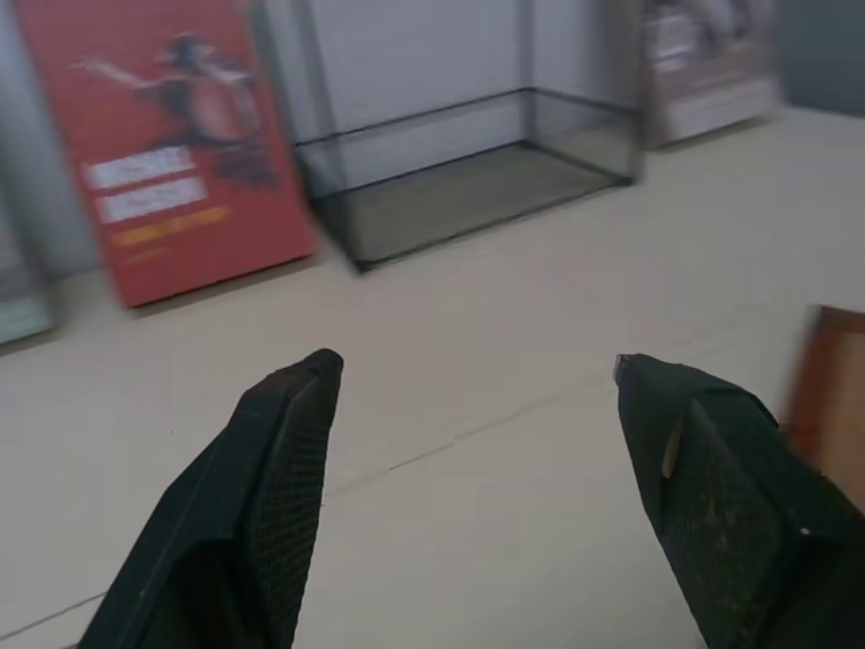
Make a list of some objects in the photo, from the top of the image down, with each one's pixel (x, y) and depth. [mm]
- red poster board: [162, 110], 451 mm
- brown wooden board: [826, 411], 249 mm

